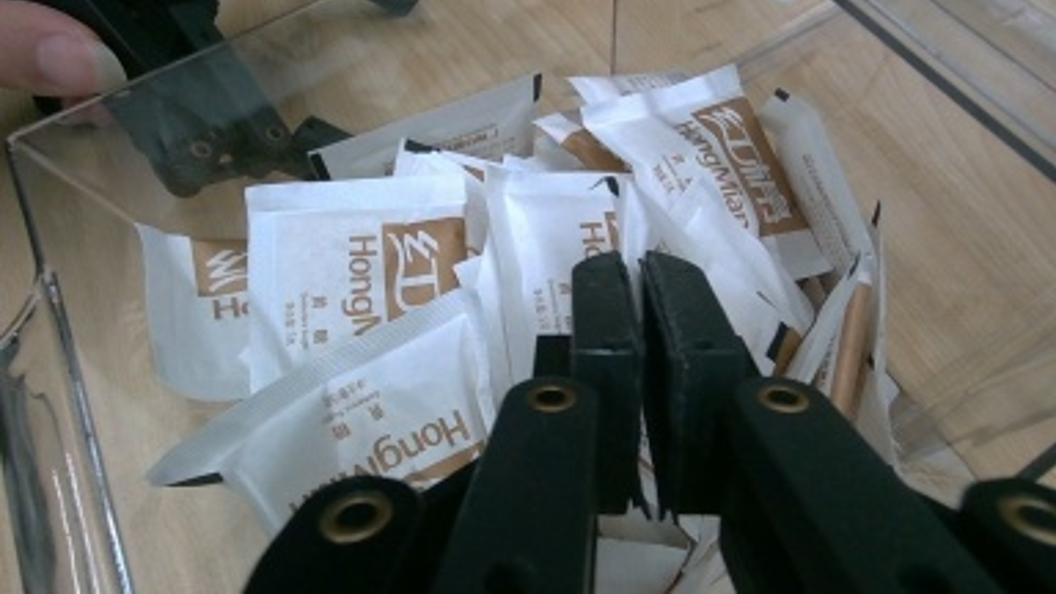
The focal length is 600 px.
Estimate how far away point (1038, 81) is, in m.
0.102
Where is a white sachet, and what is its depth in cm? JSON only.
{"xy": [358, 243], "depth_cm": 13.7}
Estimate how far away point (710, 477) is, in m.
0.077
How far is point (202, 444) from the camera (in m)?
0.100
